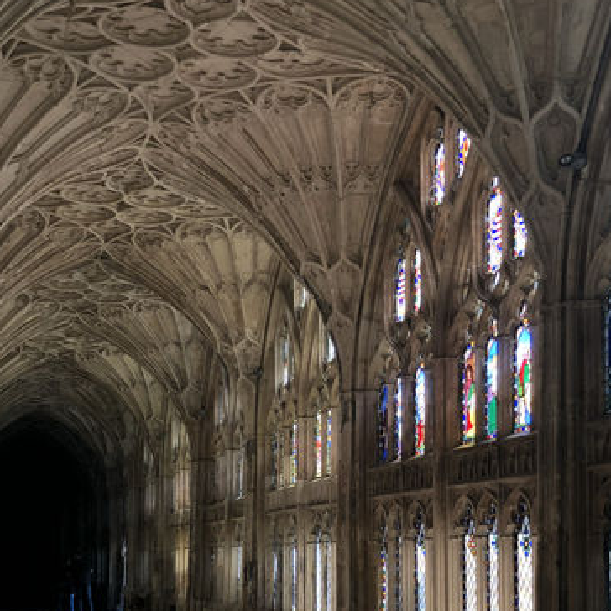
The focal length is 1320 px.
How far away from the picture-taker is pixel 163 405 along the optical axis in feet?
116

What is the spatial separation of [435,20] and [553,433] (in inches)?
160

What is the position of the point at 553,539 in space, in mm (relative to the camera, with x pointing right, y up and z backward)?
(2211, -2092, -11805)

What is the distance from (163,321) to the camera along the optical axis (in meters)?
29.2

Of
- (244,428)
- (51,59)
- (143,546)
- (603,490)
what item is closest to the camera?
(603,490)

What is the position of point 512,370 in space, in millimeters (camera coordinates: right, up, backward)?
(2156, -674, -13786)

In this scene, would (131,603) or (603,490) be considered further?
(131,603)

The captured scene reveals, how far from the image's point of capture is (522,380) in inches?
535

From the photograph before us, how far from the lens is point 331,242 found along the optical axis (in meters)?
18.2

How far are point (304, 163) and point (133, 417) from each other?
72.1ft

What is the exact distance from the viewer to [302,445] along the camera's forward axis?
70.1 feet

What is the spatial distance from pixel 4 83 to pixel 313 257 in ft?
16.1

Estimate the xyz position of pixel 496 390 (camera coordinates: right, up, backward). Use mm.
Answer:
(2013, -897, -13995)

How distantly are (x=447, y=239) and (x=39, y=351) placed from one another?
2179cm

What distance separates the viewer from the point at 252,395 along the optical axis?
24384mm

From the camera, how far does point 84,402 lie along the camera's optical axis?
1654 inches

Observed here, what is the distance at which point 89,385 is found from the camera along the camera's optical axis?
130 feet

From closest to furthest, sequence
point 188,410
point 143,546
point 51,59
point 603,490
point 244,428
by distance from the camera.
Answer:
1. point 603,490
2. point 51,59
3. point 244,428
4. point 188,410
5. point 143,546

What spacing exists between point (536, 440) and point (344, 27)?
15.0 feet

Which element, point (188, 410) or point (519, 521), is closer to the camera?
point (519, 521)

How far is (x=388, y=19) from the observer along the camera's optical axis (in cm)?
1287

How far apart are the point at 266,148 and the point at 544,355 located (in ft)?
21.9

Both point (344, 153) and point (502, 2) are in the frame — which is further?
point (344, 153)
